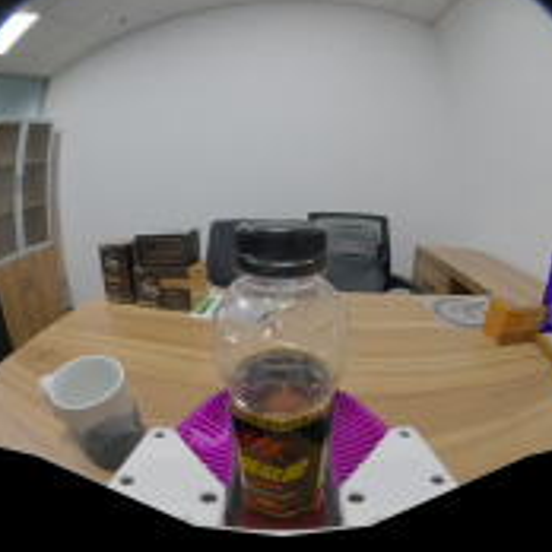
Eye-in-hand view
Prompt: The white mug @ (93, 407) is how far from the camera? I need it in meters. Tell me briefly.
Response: The white mug @ (93, 407) sits 0.173 m from the camera.

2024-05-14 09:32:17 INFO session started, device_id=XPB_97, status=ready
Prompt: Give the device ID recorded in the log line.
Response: XPB_97

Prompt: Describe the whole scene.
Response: A bottle of dark liquid with a black cap stands at the gripper, over a wooden table in an office. A white and grey mug is on the left, dark boxes sit further back, and an orange box is on the right. Behind the table are dark office chairs, a plain white wall and a cabinet with glass doors.

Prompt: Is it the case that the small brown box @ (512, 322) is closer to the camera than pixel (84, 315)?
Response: Yes

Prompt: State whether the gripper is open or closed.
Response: Open, around the bottle

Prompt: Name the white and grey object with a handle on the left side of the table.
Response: It is a mug.

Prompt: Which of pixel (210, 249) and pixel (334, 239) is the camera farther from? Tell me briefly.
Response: Between pixel (210, 249) and pixel (334, 239), the more distant from the lens is pixel (210, 249).

